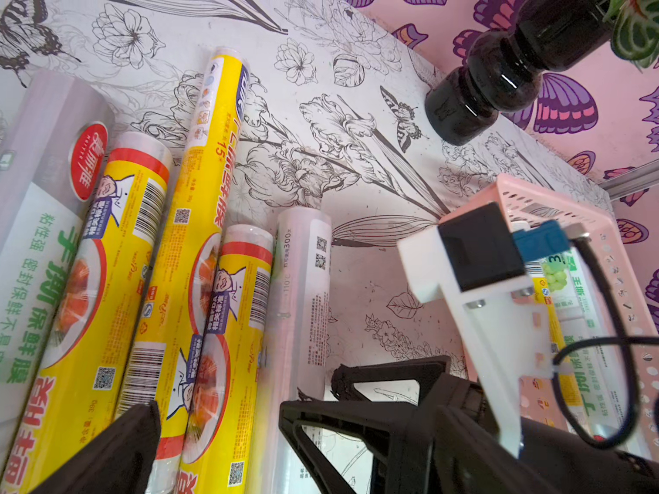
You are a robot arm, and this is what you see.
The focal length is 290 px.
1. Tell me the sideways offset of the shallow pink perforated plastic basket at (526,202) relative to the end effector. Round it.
Right by 10 in.
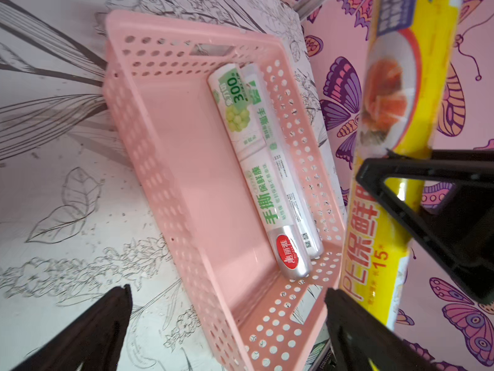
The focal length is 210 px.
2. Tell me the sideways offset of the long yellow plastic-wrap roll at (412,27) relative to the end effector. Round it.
Right by 4 in.
